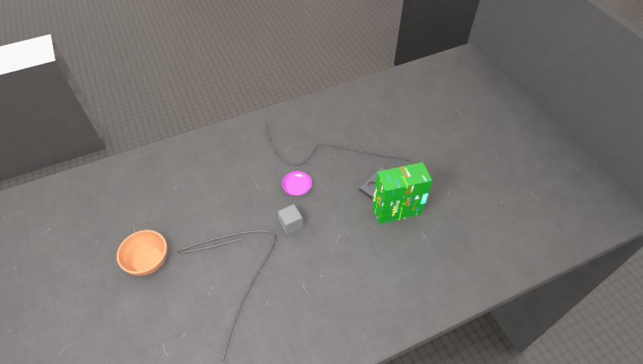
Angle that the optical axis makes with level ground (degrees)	53
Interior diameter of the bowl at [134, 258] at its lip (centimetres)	8.0
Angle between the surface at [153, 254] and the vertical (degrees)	90
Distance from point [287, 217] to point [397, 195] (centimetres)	20.8
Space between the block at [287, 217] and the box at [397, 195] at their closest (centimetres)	14.5
